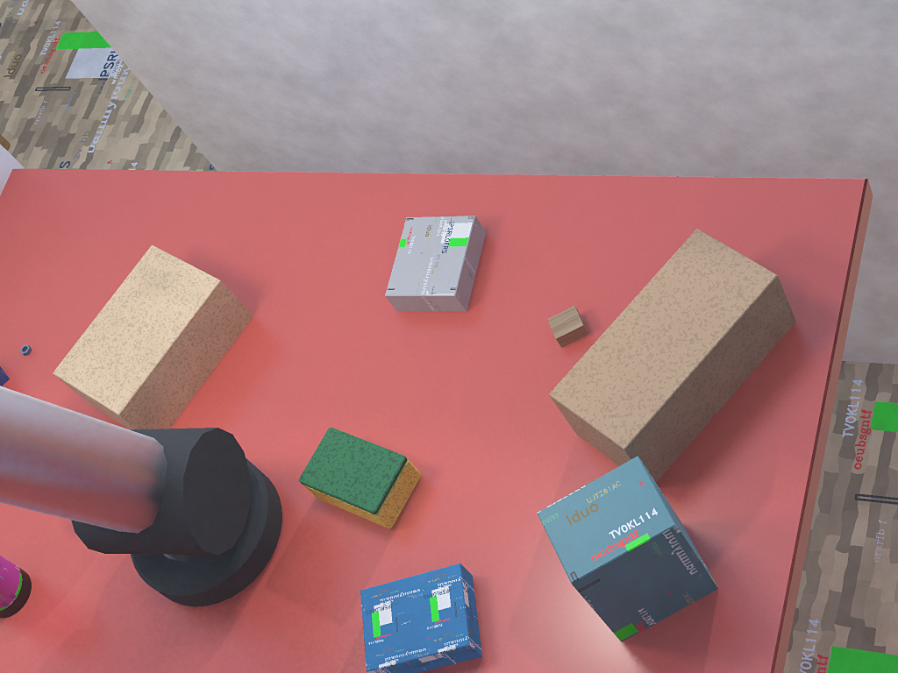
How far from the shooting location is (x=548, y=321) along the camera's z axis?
137.6cm

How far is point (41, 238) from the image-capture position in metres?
1.70

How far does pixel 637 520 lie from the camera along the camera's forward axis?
3.696ft

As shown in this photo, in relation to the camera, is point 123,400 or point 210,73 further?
point 210,73

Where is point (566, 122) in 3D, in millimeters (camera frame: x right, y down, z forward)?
(135, -246, 1819)

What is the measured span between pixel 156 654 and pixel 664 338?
0.52 m

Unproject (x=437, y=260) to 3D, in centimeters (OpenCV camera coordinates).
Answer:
(-1.1, -6.9, 143.9)

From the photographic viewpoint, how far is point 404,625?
1267 mm

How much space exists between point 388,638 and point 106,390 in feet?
1.25

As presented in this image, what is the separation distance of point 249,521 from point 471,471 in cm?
19.7

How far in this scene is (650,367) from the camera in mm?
1245

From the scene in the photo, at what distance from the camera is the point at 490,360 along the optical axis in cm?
139.9

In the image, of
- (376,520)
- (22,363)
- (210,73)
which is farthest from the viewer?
(210,73)

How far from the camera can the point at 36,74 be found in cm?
312.4

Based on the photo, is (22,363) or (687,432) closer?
(687,432)

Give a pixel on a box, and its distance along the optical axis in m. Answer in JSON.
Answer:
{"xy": [626, 550], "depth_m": 1.118}

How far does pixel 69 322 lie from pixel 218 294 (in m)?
0.22

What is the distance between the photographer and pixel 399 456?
4.393ft
